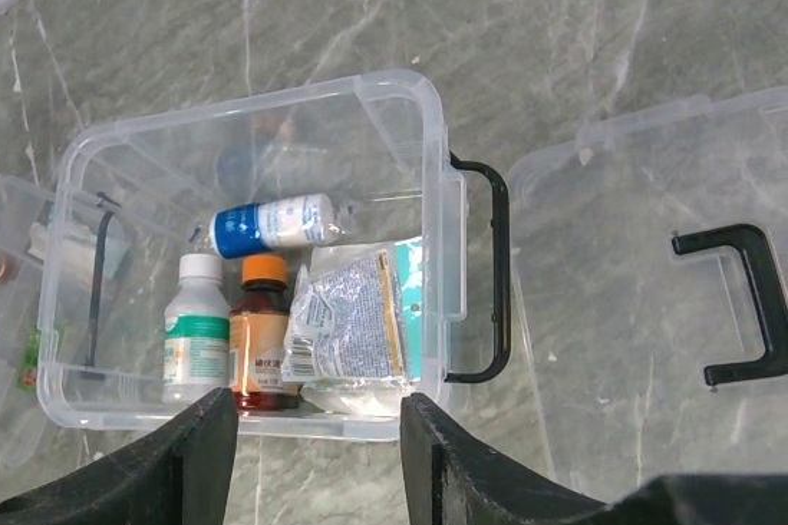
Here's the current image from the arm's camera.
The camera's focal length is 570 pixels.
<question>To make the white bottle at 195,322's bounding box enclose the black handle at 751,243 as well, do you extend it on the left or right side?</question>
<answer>Right.</answer>
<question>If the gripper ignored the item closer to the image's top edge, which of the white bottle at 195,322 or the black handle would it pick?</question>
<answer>The white bottle.</answer>
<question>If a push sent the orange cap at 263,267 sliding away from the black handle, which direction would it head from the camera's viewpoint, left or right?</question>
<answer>Left.</answer>
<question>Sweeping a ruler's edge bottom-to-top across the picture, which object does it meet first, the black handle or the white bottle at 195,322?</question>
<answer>The white bottle.</answer>
